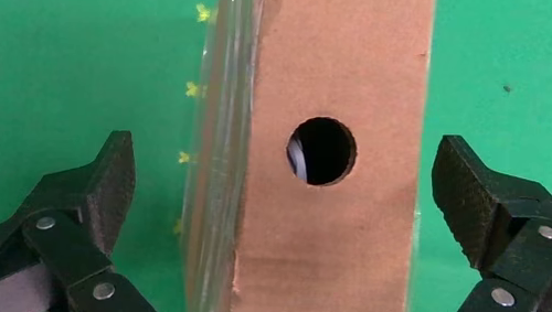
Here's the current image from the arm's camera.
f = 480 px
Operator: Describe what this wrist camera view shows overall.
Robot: A brown cardboard package with a round hole in its face sits on a green surface, with clear plastic along its left side. Dark gripper fingers with metal screws are visible at the left and right edges, on either side of the package. A few small yellow marks show on the green surface near the plastic.
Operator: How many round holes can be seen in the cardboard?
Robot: One round hole.
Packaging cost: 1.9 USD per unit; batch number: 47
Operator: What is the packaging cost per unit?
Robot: The packaging cost is 1.9 USD per unit.
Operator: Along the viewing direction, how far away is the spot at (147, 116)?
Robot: It's 32.6 cm away.
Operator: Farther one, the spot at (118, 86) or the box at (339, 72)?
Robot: That would be the spot at (118, 86).
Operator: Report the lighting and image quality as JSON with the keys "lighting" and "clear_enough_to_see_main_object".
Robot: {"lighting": "bright and fairly even", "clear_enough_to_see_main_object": true}
